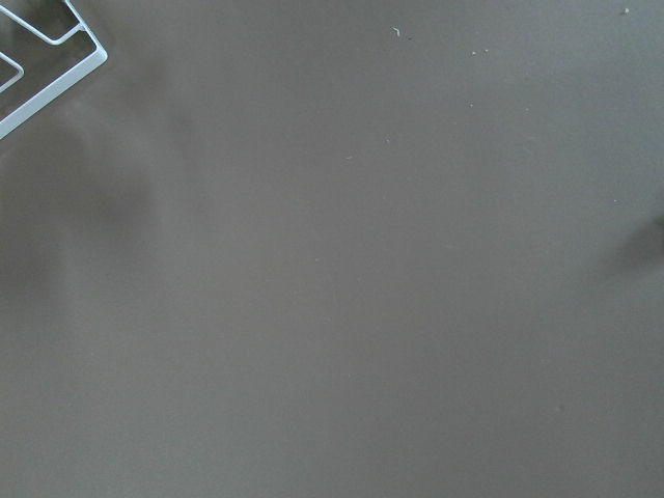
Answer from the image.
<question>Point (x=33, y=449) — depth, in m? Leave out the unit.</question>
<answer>0.349</answer>
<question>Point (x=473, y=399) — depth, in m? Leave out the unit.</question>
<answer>0.343</answer>
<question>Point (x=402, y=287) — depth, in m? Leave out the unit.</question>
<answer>0.352</answer>
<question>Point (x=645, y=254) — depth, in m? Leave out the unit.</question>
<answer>0.349</answer>
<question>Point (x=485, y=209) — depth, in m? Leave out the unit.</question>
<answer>0.356</answer>
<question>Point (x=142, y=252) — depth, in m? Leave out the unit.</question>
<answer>0.361</answer>
